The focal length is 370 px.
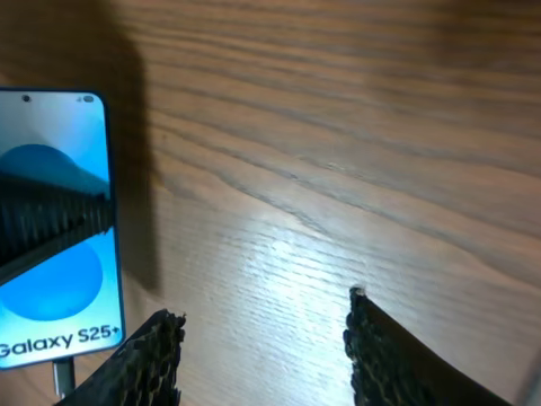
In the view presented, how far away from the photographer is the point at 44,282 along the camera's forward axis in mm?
193

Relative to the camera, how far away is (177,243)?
0.755 feet

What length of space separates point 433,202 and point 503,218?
29mm

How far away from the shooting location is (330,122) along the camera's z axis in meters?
0.177

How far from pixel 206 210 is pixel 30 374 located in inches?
11.12

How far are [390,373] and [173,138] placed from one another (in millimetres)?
172

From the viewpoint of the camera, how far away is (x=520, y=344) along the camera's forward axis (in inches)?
6.94

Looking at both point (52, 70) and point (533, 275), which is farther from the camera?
point (52, 70)

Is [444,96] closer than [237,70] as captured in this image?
Yes

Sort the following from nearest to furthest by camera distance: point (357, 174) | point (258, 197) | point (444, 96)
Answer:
point (444, 96) → point (357, 174) → point (258, 197)

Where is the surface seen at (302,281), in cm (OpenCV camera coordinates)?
(1.8, 4.4, 20.7)

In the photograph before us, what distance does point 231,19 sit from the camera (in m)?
0.180

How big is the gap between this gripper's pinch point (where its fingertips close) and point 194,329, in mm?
166

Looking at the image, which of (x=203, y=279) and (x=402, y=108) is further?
(x=203, y=279)

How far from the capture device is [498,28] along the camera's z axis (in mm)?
146

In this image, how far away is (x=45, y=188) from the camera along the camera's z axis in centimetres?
17.3

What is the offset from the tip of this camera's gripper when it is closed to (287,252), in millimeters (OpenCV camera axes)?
(15, -7, 110)

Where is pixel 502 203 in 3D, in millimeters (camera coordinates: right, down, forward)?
(100, 0, 162)

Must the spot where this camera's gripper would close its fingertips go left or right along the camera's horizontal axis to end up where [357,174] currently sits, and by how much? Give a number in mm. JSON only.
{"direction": "right", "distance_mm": 47}

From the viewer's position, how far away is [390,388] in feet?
0.259

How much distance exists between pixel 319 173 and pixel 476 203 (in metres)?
0.071

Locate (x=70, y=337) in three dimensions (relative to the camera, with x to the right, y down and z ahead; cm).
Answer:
(-11.7, 7.9, 20.8)

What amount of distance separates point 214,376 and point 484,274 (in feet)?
0.591

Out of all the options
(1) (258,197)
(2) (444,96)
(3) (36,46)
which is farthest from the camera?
(3) (36,46)

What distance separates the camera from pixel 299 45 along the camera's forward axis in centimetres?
17.2

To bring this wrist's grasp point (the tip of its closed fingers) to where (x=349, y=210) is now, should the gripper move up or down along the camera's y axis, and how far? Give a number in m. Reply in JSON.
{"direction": "up", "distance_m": 0.031}
